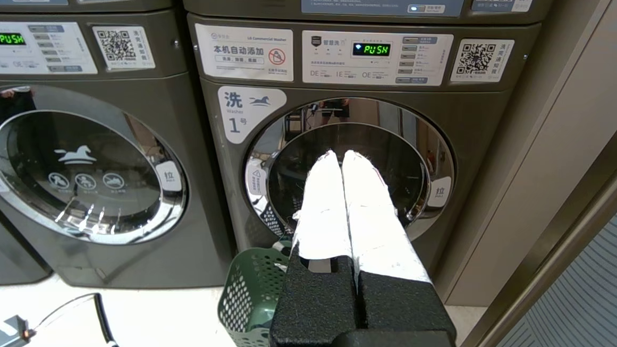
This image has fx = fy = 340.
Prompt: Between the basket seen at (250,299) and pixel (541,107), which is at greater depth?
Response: The basket seen at (250,299) is farther.

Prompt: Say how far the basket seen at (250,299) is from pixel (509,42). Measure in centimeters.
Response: Straight line: 104.4 cm.

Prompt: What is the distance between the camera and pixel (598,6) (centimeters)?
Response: Maybe 57.8 cm.

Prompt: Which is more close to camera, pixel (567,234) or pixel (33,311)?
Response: Pretty sure it's pixel (567,234).

